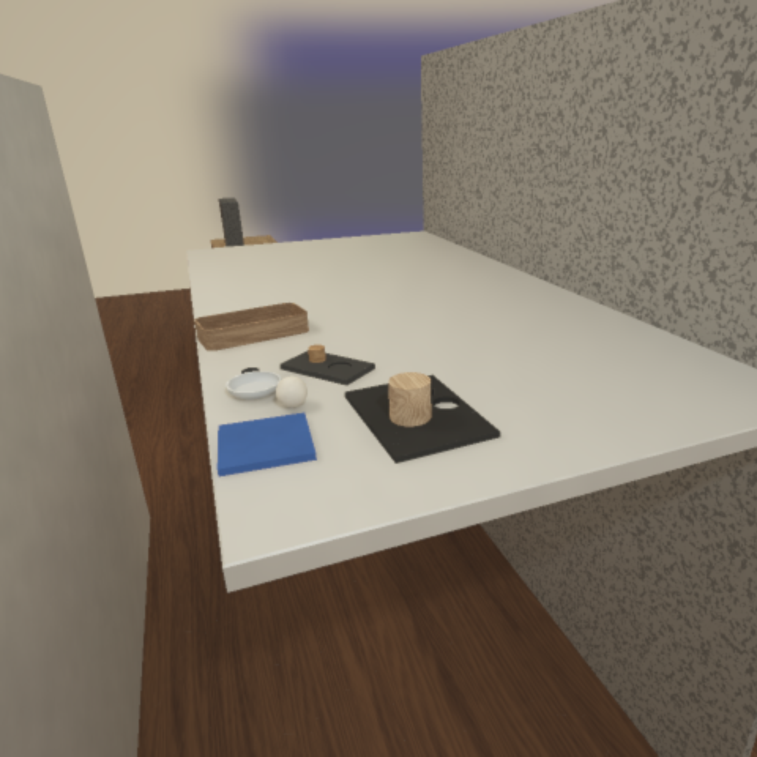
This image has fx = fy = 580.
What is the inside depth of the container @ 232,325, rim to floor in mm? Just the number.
32

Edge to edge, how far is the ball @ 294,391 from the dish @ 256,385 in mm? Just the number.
19

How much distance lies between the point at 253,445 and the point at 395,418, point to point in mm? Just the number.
163

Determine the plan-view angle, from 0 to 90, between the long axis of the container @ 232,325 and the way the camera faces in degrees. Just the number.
63

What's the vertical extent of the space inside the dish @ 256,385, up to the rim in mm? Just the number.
12

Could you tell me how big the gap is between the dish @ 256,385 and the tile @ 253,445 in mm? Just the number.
66

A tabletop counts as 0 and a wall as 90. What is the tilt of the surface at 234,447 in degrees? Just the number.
0

